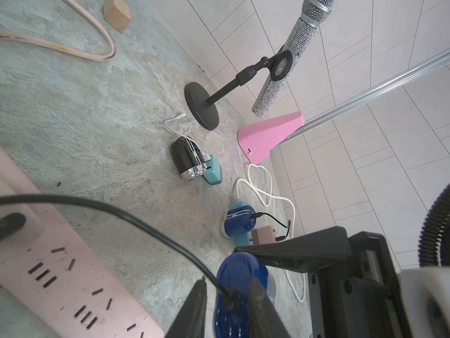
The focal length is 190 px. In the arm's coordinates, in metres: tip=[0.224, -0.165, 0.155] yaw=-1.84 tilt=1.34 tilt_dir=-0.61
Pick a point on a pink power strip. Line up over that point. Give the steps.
Pink power strip: pixel (54, 263)
Where the gripper would land: (91, 308)
Gap right in the picture ≈ -0.041 m
Gap up in the picture ≈ 0.023 m
Picture right, in the arm's axes = (cos(yaw), sin(yaw)) = (cos(-1.84), sin(-1.84)) = (-0.266, -0.964)
Picture up, in the arm's axes = (-sin(yaw), cos(yaw)) = (0.964, -0.266)
Move = gap right · picture right + gap up · picture up = -0.041 · (-0.266, -0.964) + 0.023 · (0.964, -0.266) = (0.033, 0.033) m
Target = tip + move = (0.224, -0.165) + (0.033, 0.033) = (0.257, -0.132) m
Distance to move = √(0.033² + 0.033²) = 0.047 m
Lined up already (within 0.02 m)? 0.047 ≥ 0.02, so no
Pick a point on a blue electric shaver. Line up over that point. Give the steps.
Blue electric shaver: pixel (241, 272)
Where the gripper would land: (91, 308)
Gap right in the picture ≈ 0.024 m
Gap up in the picture ≈ 0.011 m
Picture right, in the arm's axes = (cos(yaw), sin(yaw)) = (cos(-1.84), sin(-1.84)) = (-0.266, -0.964)
Picture up, in the arm's axes = (-sin(yaw), cos(yaw)) = (0.964, -0.266)
Move = gap right · picture right + gap up · picture up = 0.024 · (-0.266, -0.964) + 0.011 · (0.964, -0.266) = (0.004, -0.026) m
Target = tip + move = (0.224, -0.165) + (0.004, -0.026) = (0.228, -0.191) m
Distance to move = √(0.004² + (-0.026)²) = 0.026 m
Lined up already (within 0.02 m)? 0.026 ≥ 0.02, so no
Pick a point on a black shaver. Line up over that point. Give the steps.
Black shaver: pixel (185, 157)
Where the gripper would land: (91, 308)
Gap right in the picture ≈ 0.054 m
Gap up in the picture ≈ 0.202 m
Picture right, in the arm's axes = (cos(yaw), sin(yaw)) = (cos(-1.84), sin(-1.84)) = (-0.266, -0.964)
Picture up, in the arm's axes = (-sin(yaw), cos(yaw)) = (0.964, -0.266)
Move = gap right · picture right + gap up · picture up = 0.054 · (-0.266, -0.964) + 0.202 · (0.964, -0.266) = (0.180, -0.106) m
Target = tip + move = (0.224, -0.165) + (0.180, -0.106) = (0.404, -0.271) m
Distance to move = √(0.180² + (-0.106)²) = 0.209 m
Lined up already (within 0.02 m)? 0.209 ≥ 0.02, so no
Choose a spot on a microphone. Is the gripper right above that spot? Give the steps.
Microphone: pixel (284, 58)
Where the gripper would land: (91, 308)
Gap right in the picture ≈ 0.102 m
Gap up in the picture ≈ 0.391 m
Picture right, in the arm's axes = (cos(yaw), sin(yaw)) = (cos(-1.84), sin(-1.84)) = (-0.266, -0.964)
Picture up, in the arm's axes = (-sin(yaw), cos(yaw)) = (0.964, -0.266)
Move = gap right · picture right + gap up · picture up = 0.102 · (-0.266, -0.964) + 0.391 · (0.964, -0.266) = (0.350, -0.202) m
Target = tip + move = (0.224, -0.165) + (0.350, -0.202) = (0.574, -0.367) m
Distance to move = √(0.350² + (-0.202)²) = 0.404 m
Lined up (within 0.02 m)? 0.404 ≥ 0.02, so no
